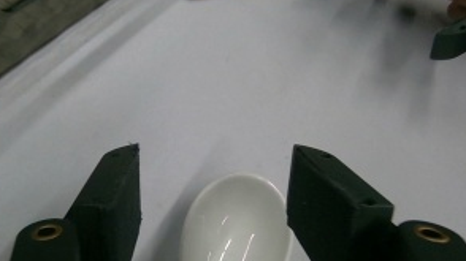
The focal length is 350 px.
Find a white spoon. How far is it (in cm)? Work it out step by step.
Location: (233, 249)
Edges: (179, 257), (289, 257)
Apparent span = 289 − 179 = 110 px
True span ≈ 4.8 cm
Distance from the camera = focal length × true span / apparent span = 350 × 4.8 / 110 = 15.3 cm
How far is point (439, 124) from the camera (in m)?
0.222
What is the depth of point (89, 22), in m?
0.199
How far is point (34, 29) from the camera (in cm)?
16.6
